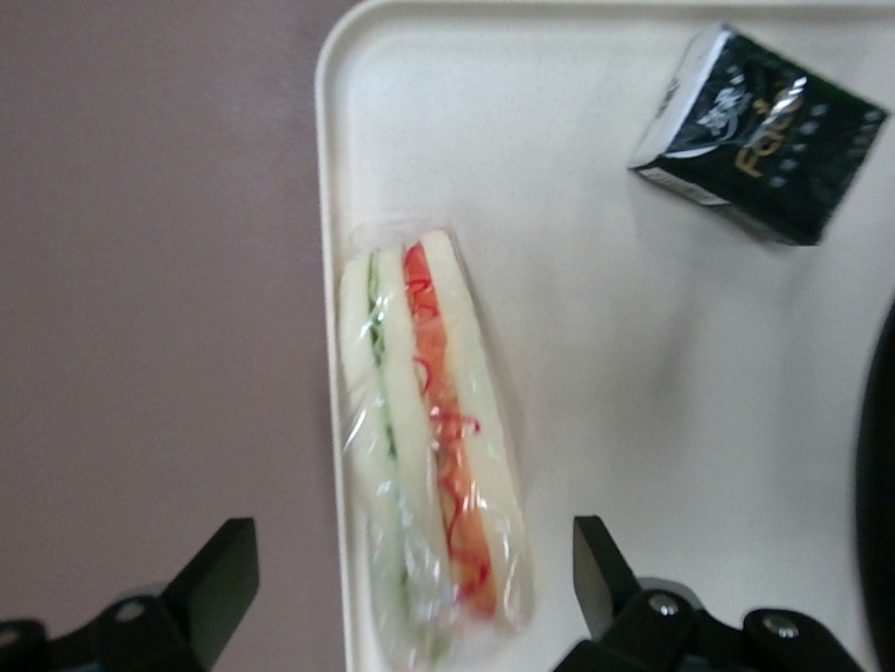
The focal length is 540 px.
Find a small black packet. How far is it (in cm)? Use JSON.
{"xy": [765, 143], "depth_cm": 18.7}
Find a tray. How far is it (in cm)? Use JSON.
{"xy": [681, 360], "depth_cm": 23.5}
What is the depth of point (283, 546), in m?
0.256
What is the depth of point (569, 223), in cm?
22.2
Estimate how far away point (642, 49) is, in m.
0.207
